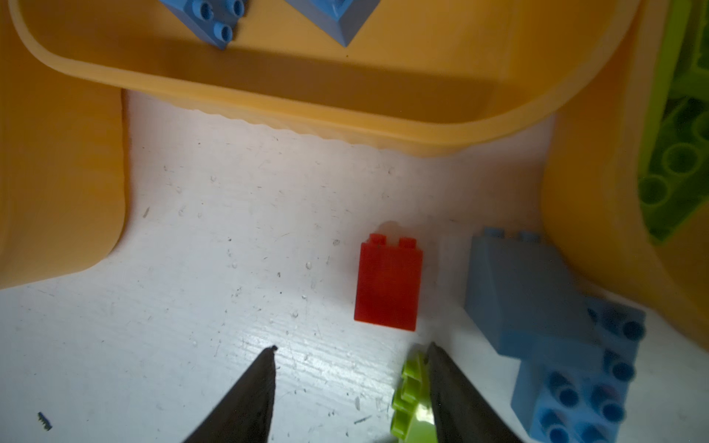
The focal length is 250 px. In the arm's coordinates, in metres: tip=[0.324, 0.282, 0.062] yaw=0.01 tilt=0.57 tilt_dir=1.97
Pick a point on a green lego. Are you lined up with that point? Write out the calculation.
Green lego: at (412, 422)
Going straight down, the gripper lands at: (366, 325)
Gap right in the image ≈ 0.023 m
Gap up in the image ≈ -0.034 m
Image right, in the arm's axes = (cos(yaw), sin(yaw)) = (cos(0.01), sin(0.01)) = (1.000, 0.010)
Image up, in the arm's axes = (-sin(yaw), cos(yaw)) = (-0.010, 1.000)
Move = gap right × image right + gap up × image up = 0.023 × (1.000, 0.010) + (-0.034) × (-0.010, 1.000) = (0.023, -0.034) m
Goal = tip + move = (0.324, 0.282) + (0.023, -0.034) = (0.347, 0.248) m
Length of the move = √(0.023² + (-0.034)²) = 0.041 m
Lined up (within 0.02 m)? 0.041 ≥ 0.02, so no
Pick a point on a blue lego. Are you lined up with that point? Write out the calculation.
Blue lego: at (338, 17)
Going straight down, the gripper lands at: (366, 325)
Gap right in the image ≈ -0.012 m
Gap up in the image ≈ 0.146 m
Image right, in the arm's axes = (cos(yaw), sin(yaw)) = (cos(0.01), sin(0.01)) = (1.000, 0.010)
Image up, in the arm's axes = (-sin(yaw), cos(yaw)) = (-0.010, 1.000)
Move = gap right × image right + gap up × image up = -0.012 × (1.000, 0.010) + 0.146 × (-0.010, 1.000) = (-0.013, 0.146) m
Goal = tip + move = (0.324, 0.282) + (-0.013, 0.146) = (0.311, 0.428) m
Length of the move = √((-0.013)² + 0.146²) = 0.147 m
Lined up (within 0.02 m)? 0.147 ≥ 0.02, so no
